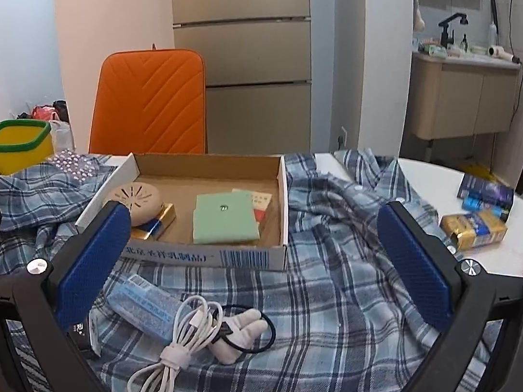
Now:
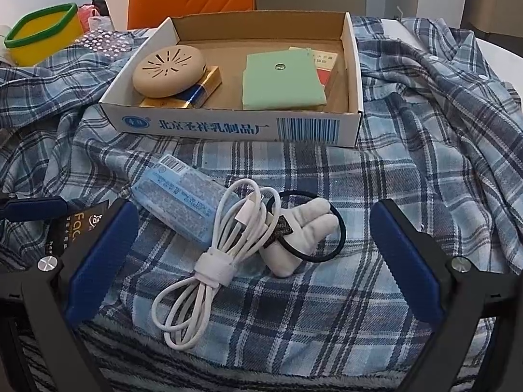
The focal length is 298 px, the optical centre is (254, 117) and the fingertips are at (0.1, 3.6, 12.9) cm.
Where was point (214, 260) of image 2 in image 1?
[175, 351]
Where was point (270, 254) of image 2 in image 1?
[217, 348]
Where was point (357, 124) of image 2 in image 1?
[284, 254]
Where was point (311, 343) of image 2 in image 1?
out of view
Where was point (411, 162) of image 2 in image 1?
[329, 279]
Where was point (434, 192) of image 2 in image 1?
[349, 299]
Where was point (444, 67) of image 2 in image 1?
[364, 197]
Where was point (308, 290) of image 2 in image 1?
[247, 372]
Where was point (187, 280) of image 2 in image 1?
[154, 365]
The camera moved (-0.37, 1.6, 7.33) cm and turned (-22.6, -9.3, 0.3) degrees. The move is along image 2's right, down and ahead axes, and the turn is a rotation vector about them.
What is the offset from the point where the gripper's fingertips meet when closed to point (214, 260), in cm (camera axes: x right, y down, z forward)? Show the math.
In image 1: (175, 351)
Lens distortion: too large to triangulate
Estimated depth ≈ 15.0 cm
Right of the camera ≈ -2.2 cm
Down from the camera ≈ 7.9 cm
Offset = (right, down, depth) - fingertips = (-2.2, 7.9, 15.0) - (0.1, 3.6, 12.9) = (-2.3, 4.3, 2.1) cm
Between the fingers? no
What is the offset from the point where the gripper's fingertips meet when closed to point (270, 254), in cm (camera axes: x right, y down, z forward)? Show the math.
In image 1: (217, 348)
Lens distortion: too large to triangulate
Estimated depth ≈ 16.0 cm
Right of the camera ≈ 1.0 cm
Down from the camera ≈ 8.0 cm
Offset = (right, down, depth) - fingertips = (1.0, 8.0, 16.0) - (0.1, 3.6, 12.9) = (0.9, 4.4, 3.1) cm
Between the fingers? no
